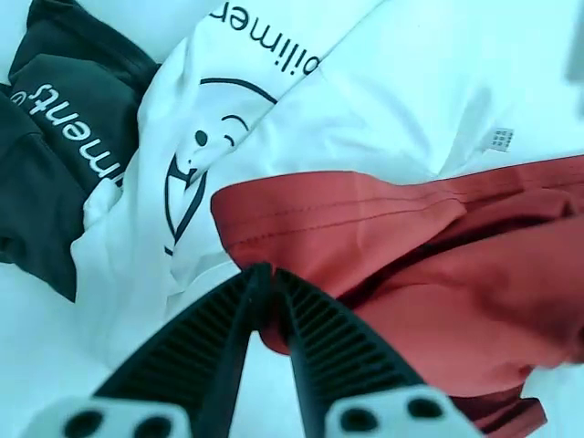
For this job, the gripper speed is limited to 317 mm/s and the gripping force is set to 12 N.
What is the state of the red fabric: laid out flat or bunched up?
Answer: The red fabric is bunched up, with visible folds.
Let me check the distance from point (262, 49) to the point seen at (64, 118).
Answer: Going straight from point (262, 49) to the point seen at (64, 118) covers 12.1 centimetres.
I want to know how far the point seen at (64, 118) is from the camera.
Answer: Looking through the camera, the point seen at (64, 118) is about 23.1 centimetres away.
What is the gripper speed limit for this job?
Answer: The gripper speed limit for this job is 317 mm/s.
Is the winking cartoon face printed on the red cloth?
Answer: No, the winking cartoon face is printed on white cloth.
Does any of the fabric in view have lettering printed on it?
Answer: Yes, it does.
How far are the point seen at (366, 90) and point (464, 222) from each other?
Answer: Going straight from the point seen at (366, 90) to point (464, 222) covers 9.6 centimetres.
